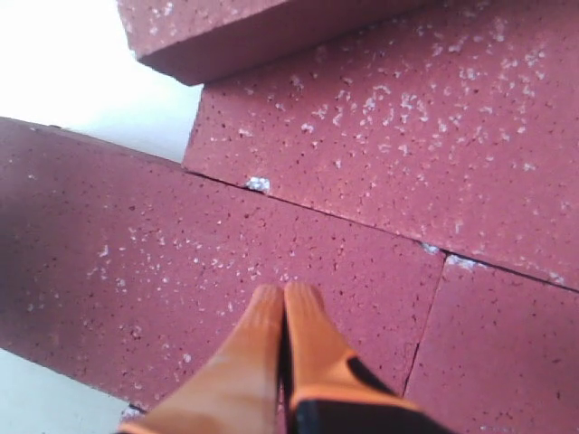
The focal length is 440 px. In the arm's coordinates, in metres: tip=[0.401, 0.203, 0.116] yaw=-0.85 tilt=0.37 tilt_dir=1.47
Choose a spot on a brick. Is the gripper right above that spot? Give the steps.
Brick: pixel (136, 258)
Spot straight below the gripper: (331, 254)
Gap right in the image ≈ -0.094 m
Gap up in the image ≈ -0.008 m
Image right, in the arm's axes = (cos(yaw), sin(yaw)) = (cos(-0.85), sin(-0.85)) = (0.660, -0.751)
Image up, in the arm's axes = (-sin(yaw), cos(yaw)) = (0.751, 0.660)
Move = gap right × image right + gap up × image up = -0.094 × (0.660, -0.751) + (-0.008) × (0.751, 0.660) = (-0.068, 0.065) m
Target = tip + move = (0.401, 0.203) + (-0.068, 0.065) = (0.333, 0.268) m
Distance to move = √((-0.068)² + 0.065²) = 0.094 m
Lined up (within 0.02 m)? 0.094 ≥ 0.02, so no
